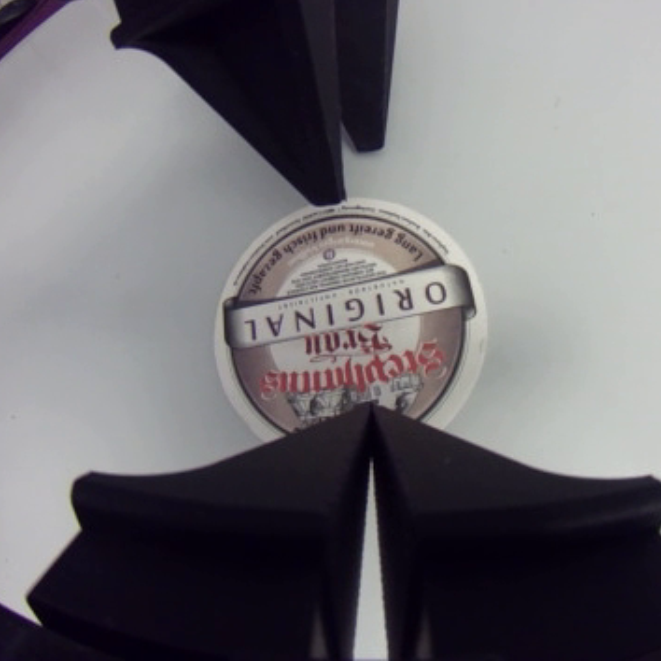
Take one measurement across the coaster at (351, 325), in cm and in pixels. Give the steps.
Real size ≈ 9.7 cm
Opposite edges: (217, 327), (482, 307)
Size in the image = √((482 − 217)² + (327 − 307)²) = 266 px
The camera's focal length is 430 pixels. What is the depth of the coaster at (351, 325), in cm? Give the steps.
Distance from the camera = focal length × real size / size in the image = 430 × 9.7 / 266 = 15.7 cm
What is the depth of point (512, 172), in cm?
16.1
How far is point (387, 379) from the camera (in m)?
0.14
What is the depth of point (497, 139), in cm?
16.6
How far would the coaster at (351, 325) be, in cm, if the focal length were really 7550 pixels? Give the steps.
Distance from the camera = focal length × real size / size in the image = 7550 × 9.7 / 266 = 275.3 cm
